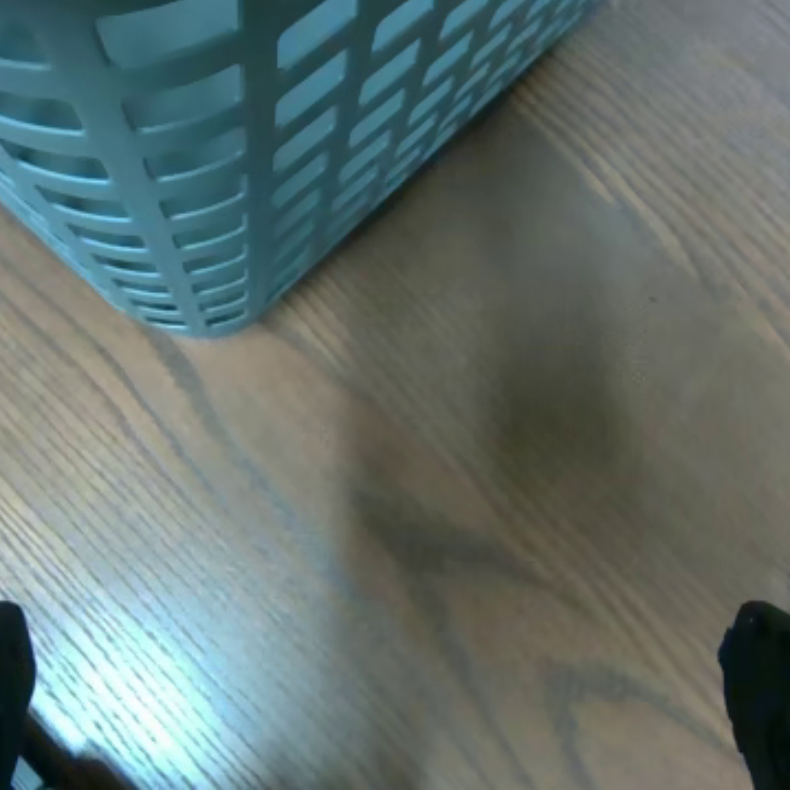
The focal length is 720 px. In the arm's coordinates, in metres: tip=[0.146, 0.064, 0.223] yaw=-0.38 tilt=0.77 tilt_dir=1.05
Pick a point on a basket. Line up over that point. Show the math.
Basket: at (188, 130)
Spot straight below the gripper: (300, 628)
Offset right in the picture ≈ -0.037 m
Offset up in the picture ≈ 0.107 m
Picture right, in the arm's axes = (cos(yaw), sin(yaw)) = (cos(-0.38), sin(-0.38)) = (0.929, -0.371)
Picture up, in the arm's axes = (-sin(yaw), cos(yaw)) = (0.371, 0.929)
Move = offset right × picture right + offset up × picture up = -0.037 × (0.929, -0.371) + 0.107 × (0.371, 0.929) = (0.005, 0.113) m
New position = tip + move = (0.146, 0.064) + (0.005, 0.113) = (0.151, 0.177) m
Length of the move = √(0.005² + 0.113²) = 0.113 m
Lined up already (within 0.02 m)? 0.113 ≥ 0.02, so no
